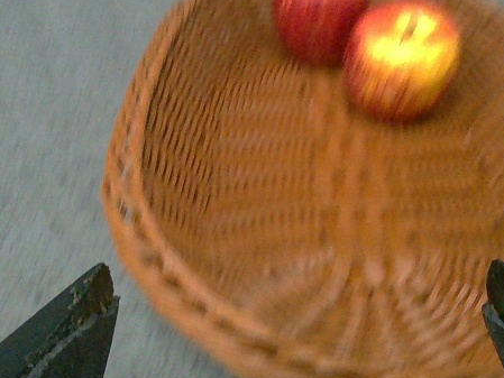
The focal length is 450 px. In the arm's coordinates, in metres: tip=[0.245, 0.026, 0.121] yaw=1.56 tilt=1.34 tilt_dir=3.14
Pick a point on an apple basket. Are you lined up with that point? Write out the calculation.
Apple basket: pixel (314, 240)
Where the gripper would land if lowered vertically: (279, 365)
Gap right in the image: about 0.023 m
Gap up in the image: about 0.087 m
Image right, in the arm's axes = (cos(yaw), sin(yaw)) = (cos(1.56), sin(1.56)) = (0.011, 1.000)
Image up, in the arm's axes = (-sin(yaw), cos(yaw)) = (-1.000, 0.011)
Move = gap right * image right + gap up * image up = 0.023 * (0.011, 1.000) + 0.087 * (-1.000, 0.011) = (-0.087, 0.024) m
Target = tip + move = (0.245, 0.026) + (-0.087, 0.024) = (0.158, 0.050) m
Length of the move = sqrt((-0.087)^2 + 0.024^2) = 0.090 m
Lined up (within 0.02 m)? 0.090 >= 0.02, so no
